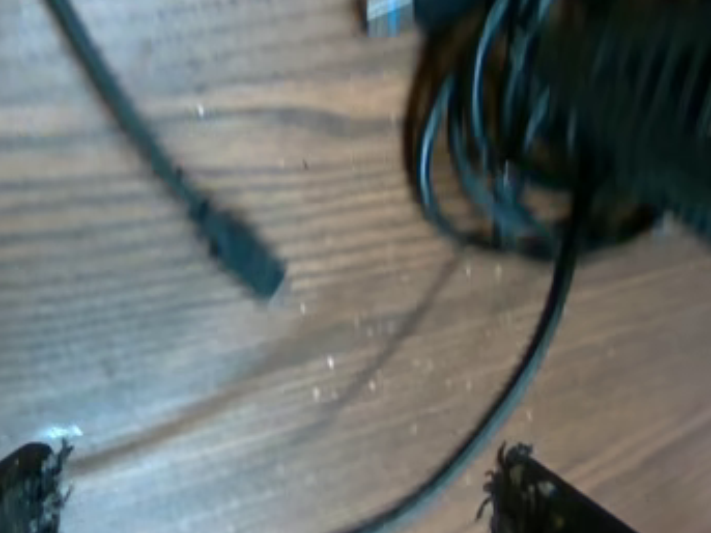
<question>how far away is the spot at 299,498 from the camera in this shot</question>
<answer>8.7 inches</answer>
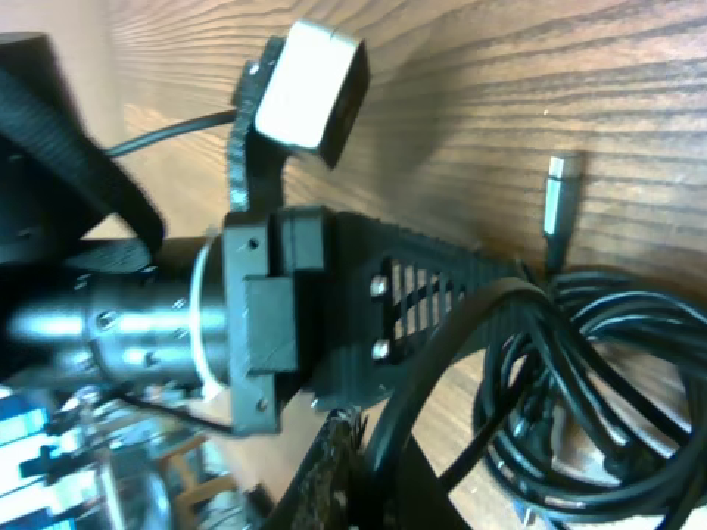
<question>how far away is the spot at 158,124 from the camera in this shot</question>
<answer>22.2 inches</answer>
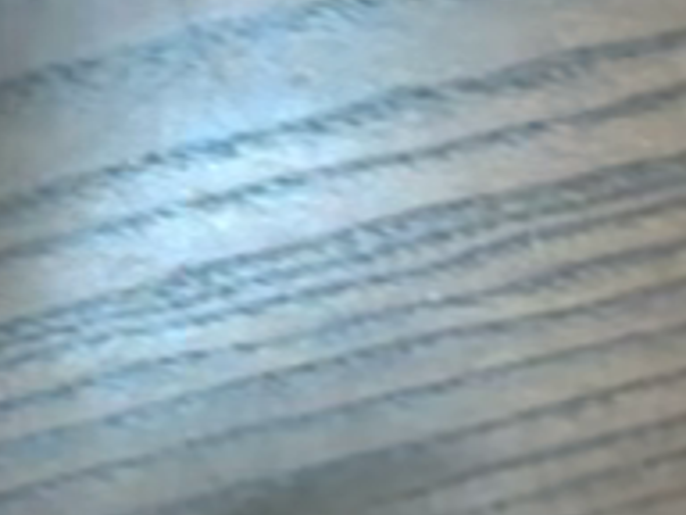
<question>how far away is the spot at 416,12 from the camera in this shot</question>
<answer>6.9 inches</answer>
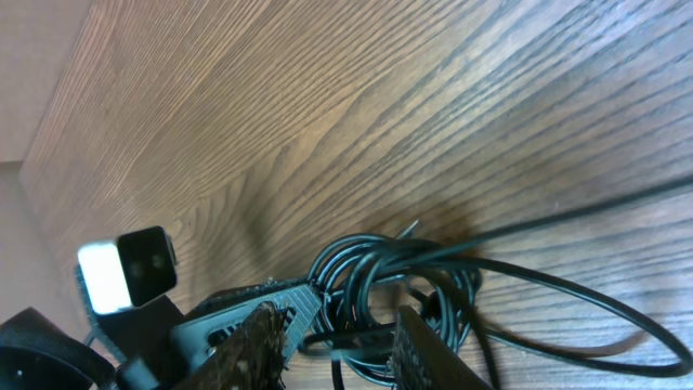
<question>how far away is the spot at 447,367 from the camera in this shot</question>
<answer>2.4 inches</answer>
